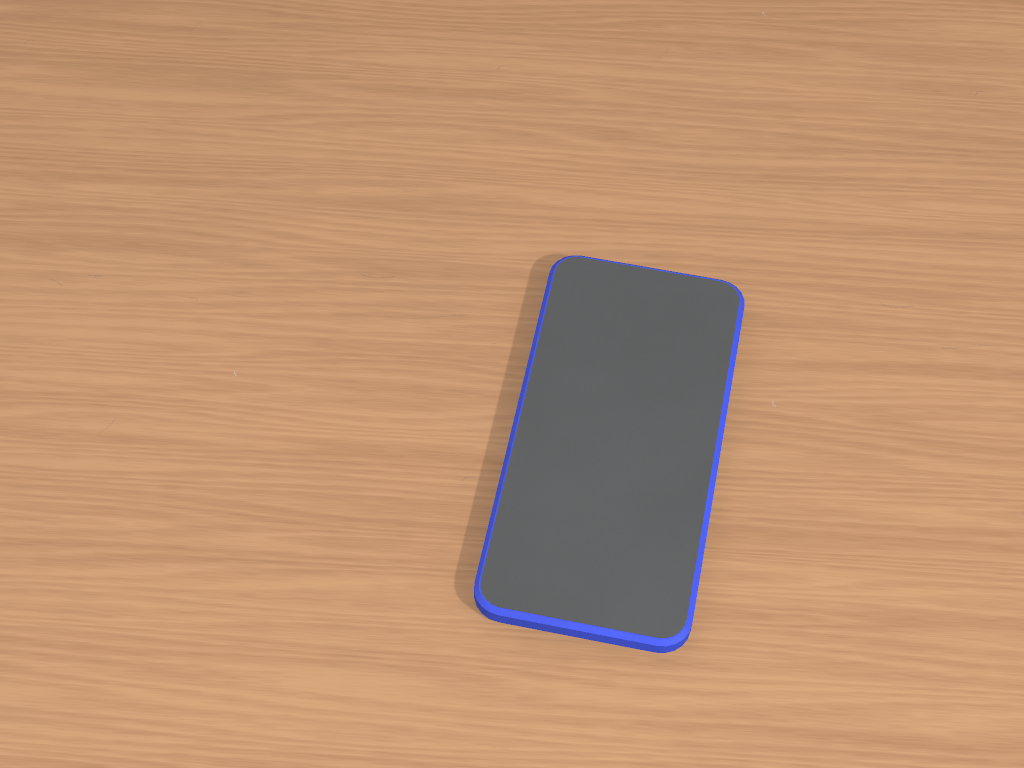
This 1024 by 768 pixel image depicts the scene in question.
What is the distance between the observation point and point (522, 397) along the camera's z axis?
1.943 ft

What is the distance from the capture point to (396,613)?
0.557 meters

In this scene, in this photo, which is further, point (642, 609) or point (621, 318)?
point (621, 318)

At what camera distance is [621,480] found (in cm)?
57.5

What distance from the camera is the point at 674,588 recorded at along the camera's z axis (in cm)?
55.4

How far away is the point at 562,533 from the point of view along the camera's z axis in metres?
0.564

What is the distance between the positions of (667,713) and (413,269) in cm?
18.7

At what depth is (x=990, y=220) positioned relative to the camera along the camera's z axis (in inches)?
25.45

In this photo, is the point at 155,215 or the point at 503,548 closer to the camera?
the point at 503,548

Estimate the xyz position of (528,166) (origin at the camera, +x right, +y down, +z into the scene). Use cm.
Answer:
(0.6, -8.1, 65.7)

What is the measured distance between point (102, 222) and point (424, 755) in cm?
23.5

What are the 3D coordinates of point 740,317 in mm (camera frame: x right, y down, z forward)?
(79, -23, 612)

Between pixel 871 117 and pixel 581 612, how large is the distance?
24.1cm

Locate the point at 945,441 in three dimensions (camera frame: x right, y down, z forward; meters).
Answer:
(0.145, 0.019, 0.595)

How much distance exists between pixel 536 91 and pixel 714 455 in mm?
176

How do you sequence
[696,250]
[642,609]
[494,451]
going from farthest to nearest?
[696,250] > [494,451] > [642,609]

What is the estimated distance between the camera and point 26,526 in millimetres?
572

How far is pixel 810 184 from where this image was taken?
0.654 meters

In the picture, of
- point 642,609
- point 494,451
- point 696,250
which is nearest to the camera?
point 642,609

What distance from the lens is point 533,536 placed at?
0.563 m

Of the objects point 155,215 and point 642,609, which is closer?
point 642,609

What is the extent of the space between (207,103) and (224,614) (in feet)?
0.703

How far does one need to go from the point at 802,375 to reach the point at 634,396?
61mm
